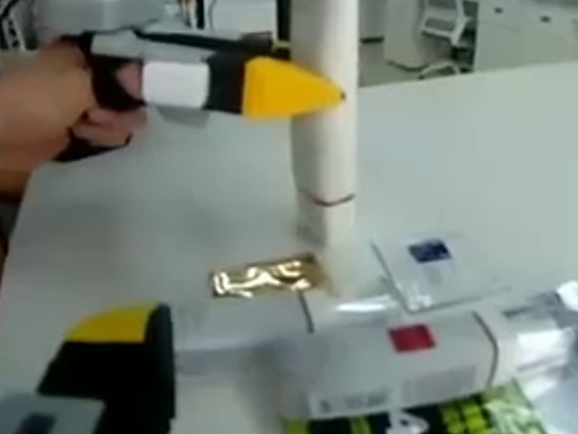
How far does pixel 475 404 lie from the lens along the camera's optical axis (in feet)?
0.480

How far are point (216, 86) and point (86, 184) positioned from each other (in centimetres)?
21.5

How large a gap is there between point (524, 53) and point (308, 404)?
9.345ft

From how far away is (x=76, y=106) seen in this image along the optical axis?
7.90 inches

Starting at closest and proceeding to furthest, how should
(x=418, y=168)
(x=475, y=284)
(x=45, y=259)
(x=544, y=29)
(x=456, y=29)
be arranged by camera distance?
(x=475, y=284) → (x=45, y=259) → (x=418, y=168) → (x=544, y=29) → (x=456, y=29)

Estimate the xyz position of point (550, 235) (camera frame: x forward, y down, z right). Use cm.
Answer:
(24.3, 1.9, 16.8)

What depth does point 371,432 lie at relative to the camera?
5.72 inches

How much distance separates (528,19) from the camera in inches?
85.99

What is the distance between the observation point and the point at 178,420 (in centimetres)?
15.9

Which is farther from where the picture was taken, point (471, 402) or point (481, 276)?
point (481, 276)

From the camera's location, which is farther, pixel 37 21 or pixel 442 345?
pixel 37 21

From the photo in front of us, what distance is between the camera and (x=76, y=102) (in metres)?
0.199

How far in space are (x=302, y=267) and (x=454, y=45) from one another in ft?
10.362

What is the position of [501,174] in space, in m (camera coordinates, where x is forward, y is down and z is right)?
(0.318, -0.031, 0.173)

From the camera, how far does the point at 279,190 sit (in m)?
0.336

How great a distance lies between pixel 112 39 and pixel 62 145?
0.250 feet

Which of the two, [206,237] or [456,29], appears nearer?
[206,237]

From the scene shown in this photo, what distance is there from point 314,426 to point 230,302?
63 millimetres

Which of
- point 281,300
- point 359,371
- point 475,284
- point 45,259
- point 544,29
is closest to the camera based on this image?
point 359,371

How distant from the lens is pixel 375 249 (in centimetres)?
25.9

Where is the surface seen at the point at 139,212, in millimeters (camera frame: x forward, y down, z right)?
(308, 1, -113)

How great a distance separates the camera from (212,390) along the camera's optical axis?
0.572 feet

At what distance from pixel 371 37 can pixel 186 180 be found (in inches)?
159.11
